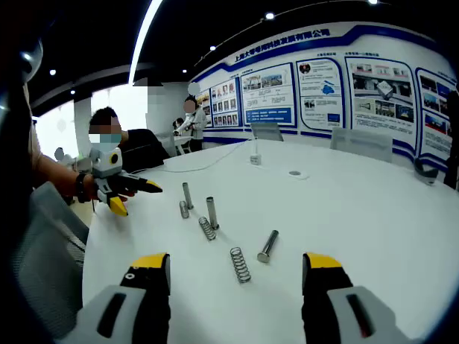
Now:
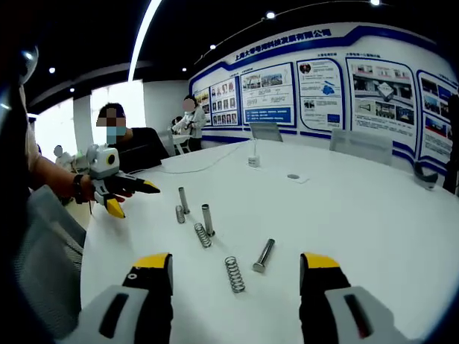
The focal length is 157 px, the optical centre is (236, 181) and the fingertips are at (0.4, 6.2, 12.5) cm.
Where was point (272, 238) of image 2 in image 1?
[275, 230]
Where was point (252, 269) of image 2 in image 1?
[256, 259]
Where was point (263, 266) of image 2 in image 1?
[267, 255]
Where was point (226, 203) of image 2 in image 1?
[228, 199]
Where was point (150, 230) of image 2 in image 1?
[153, 226]
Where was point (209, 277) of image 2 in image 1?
[213, 269]
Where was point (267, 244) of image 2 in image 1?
[271, 235]
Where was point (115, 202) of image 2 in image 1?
[118, 200]
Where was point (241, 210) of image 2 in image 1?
[244, 205]
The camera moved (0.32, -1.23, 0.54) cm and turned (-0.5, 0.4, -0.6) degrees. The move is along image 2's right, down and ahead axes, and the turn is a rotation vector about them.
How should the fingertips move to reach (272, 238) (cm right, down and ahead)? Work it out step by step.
In image 1: (275, 230)
Lens distortion: small
Corrected for the turn = (275, 230) rotated by (0.5, -0.4, 0.6) degrees = (273, 229)
Disparity in y = 229 - 238 = -9 px, too small to triangulate
Depth by eye ~ 23.7 cm
Right of the camera ~ 5.7 cm
Down from the camera ~ 9.2 cm
Offset = (right, down, depth) - fingertips = (5.7, 9.2, 23.7) - (0.4, 6.2, 12.5) = (5.3, 3.0, 11.2) cm
Between the fingers? no
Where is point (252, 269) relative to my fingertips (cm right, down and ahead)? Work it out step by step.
In image 1: (256, 259)
Lens distortion: too large to triangulate
Depth by eye ~ 18.5 cm
Right of the camera ~ 2.1 cm
Down from the camera ~ 11.6 cm
Offset = (right, down, depth) - fingertips = (2.1, 11.6, 18.5) - (0.4, 6.2, 12.5) = (1.7, 5.4, 6.0) cm
Between the fingers? no
